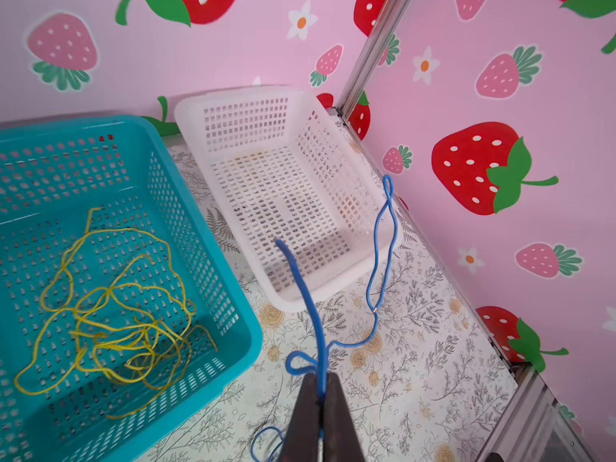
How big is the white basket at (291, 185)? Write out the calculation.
Physical size ≈ 35.5 cm
Edge pixels: (241, 88), (346, 284)
Size in the image = √((346 - 241)² + (284 - 88)²) = 222 px
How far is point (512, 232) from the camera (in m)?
0.519
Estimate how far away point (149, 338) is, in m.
0.354
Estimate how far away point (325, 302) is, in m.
0.470
